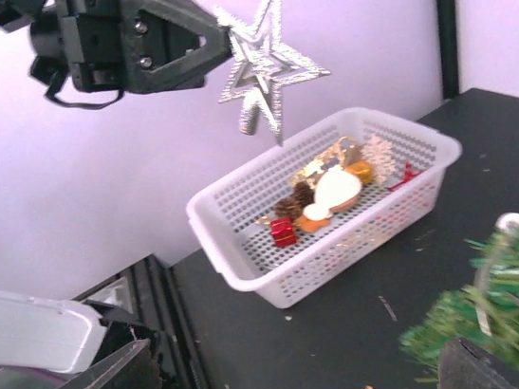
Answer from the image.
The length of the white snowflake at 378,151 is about 0.071m.
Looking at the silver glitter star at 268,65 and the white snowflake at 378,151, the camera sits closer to the silver glitter star.
